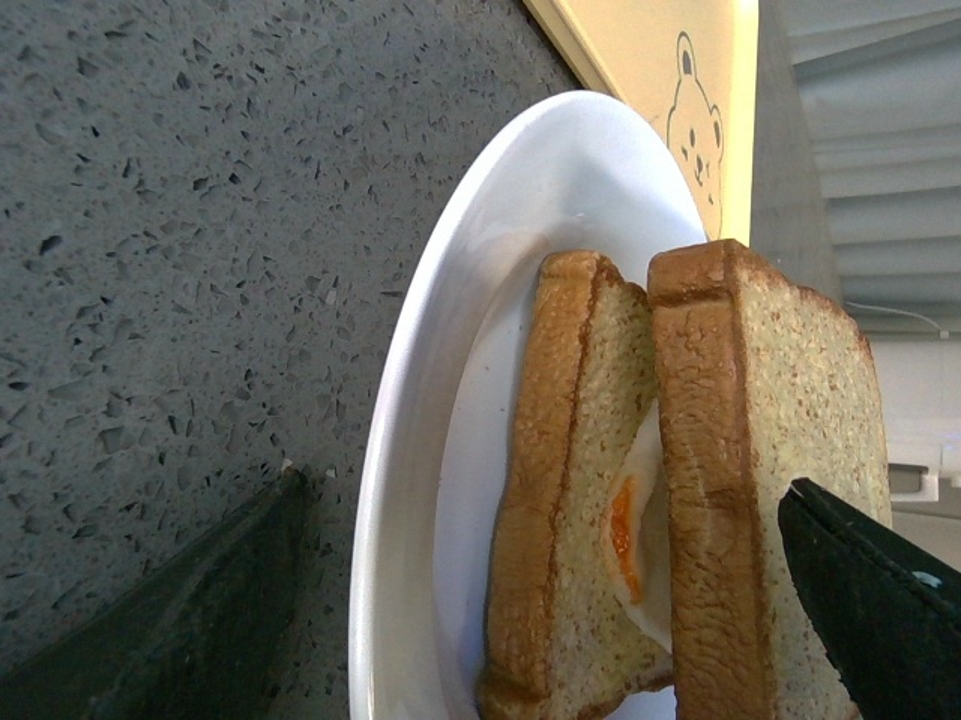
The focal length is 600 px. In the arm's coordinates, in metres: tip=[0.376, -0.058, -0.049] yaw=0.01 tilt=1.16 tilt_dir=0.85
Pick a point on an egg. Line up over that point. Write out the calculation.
Egg: at (631, 527)
Where the gripper would land: (370, 491)
Offset right in the image ≈ 0.062 m
Offset up in the image ≈ -0.007 m
Image right, in the arm's axes = (cos(yaw), sin(yaw)) = (cos(0.01), sin(0.01)) = (1.000, 0.010)
Image up, in the arm's axes = (-sin(yaw), cos(yaw)) = (-0.010, 1.000)
Move = offset right × image right + offset up × image up = 0.062 × (1.000, 0.010) + (-0.007) × (-0.010, 1.000) = (0.062, -0.006) m
Target = tip + move = (0.376, -0.058) + (0.062, -0.006) = (0.438, -0.064) m
Distance to move = √(0.062² + (-0.006)²) = 0.062 m
Already lined up (within 0.02 m)? 0.062 ≥ 0.02, so no
